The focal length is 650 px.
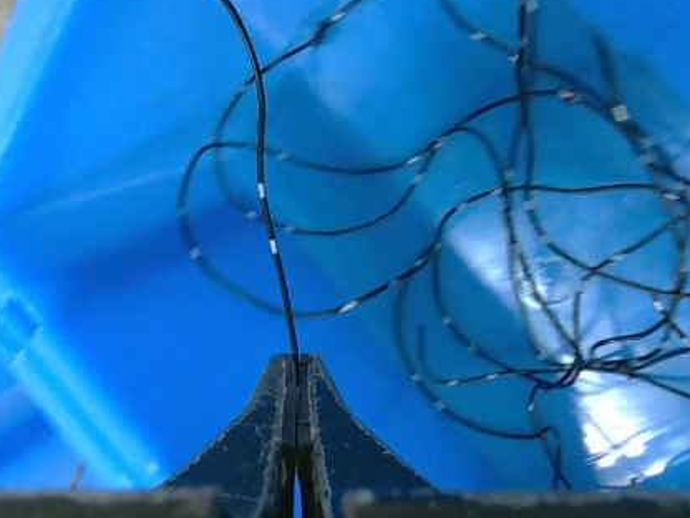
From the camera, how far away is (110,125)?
0.530ft

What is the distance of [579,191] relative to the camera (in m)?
0.199

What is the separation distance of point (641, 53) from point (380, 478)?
14.9 cm

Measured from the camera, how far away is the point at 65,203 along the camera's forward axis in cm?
17.5

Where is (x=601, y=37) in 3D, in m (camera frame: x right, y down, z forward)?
(0.070, -0.060, 0.185)

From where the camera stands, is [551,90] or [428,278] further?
[428,278]

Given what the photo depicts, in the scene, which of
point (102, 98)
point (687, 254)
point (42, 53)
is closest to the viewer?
point (42, 53)

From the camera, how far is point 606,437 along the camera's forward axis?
22.0 cm

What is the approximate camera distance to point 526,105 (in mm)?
198

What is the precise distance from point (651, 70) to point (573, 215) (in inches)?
1.75

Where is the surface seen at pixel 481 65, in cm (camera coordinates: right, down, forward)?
(4.1, -5.8, 20.0)

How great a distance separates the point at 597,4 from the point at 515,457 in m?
0.151

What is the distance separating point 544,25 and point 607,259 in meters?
0.071

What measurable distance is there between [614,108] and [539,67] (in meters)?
0.024

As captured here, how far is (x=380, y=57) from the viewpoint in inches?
8.32

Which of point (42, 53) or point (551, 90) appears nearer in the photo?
point (42, 53)

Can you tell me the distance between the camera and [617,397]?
0.703 feet

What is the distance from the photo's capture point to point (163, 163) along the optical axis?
0.674 ft

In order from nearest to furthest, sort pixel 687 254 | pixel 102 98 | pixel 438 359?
pixel 102 98 → pixel 687 254 → pixel 438 359

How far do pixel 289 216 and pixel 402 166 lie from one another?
0.148 feet

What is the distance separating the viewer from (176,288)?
0.195m

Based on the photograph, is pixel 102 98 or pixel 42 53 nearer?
pixel 42 53

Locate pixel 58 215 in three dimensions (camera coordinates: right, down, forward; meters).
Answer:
(-0.079, -0.012, 0.174)
